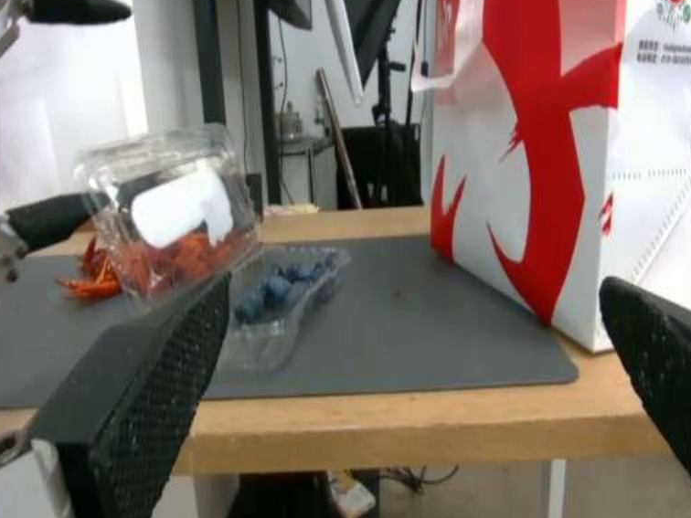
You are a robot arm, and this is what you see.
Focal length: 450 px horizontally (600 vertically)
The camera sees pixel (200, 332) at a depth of 10.5 cm.
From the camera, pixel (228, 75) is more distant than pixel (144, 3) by 28.6 cm.
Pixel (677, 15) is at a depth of 27.9 cm.
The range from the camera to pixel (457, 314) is 39.3 cm.
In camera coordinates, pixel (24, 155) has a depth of 94.5 cm.
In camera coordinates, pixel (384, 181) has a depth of 276.8 cm.
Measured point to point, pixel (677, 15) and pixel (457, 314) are 23.1 cm apart.
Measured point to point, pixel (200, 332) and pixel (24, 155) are 105.5 cm apart.
